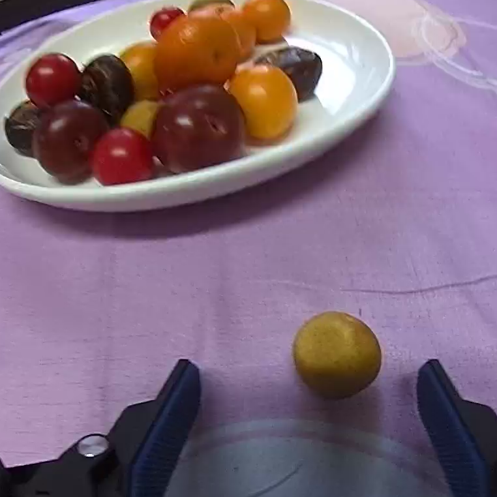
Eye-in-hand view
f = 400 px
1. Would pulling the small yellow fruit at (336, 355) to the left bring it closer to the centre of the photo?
yes
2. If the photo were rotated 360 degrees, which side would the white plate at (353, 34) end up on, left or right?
right
